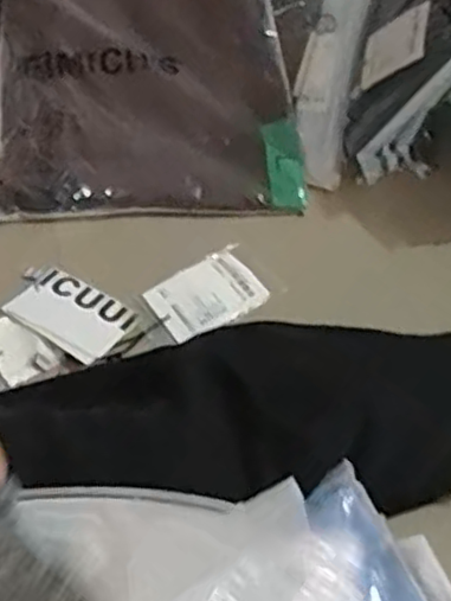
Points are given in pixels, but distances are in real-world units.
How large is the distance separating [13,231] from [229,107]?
28.2 cm

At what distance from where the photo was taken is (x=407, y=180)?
2.836 feet

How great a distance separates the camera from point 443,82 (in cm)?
72.6

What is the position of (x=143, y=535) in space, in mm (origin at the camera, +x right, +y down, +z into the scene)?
(-37, 107, 374)

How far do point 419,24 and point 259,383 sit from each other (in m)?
0.433

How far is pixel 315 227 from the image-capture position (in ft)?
2.631

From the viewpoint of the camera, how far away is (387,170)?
2.789ft

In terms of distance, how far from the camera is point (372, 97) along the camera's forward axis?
824 millimetres

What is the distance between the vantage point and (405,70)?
0.774 m

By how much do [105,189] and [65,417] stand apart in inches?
13.06

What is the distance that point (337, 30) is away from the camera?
2.879 ft

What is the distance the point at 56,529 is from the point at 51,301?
0.346 meters

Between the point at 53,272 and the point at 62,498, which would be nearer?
the point at 62,498

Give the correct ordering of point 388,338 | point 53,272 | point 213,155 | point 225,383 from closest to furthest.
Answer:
point 225,383 → point 388,338 → point 53,272 → point 213,155

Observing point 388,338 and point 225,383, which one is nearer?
point 225,383

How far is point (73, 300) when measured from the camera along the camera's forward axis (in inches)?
27.95

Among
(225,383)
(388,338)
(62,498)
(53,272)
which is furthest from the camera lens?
(53,272)

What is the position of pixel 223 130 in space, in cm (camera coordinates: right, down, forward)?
(-0.3, -18.6, 82.3)

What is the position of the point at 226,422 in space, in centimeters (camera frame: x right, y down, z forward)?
(0.1, 7.7, 50.6)

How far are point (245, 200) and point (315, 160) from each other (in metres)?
0.132

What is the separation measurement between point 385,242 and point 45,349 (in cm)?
36.5

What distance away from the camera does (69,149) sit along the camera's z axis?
2.552 ft

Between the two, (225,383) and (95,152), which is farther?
(95,152)
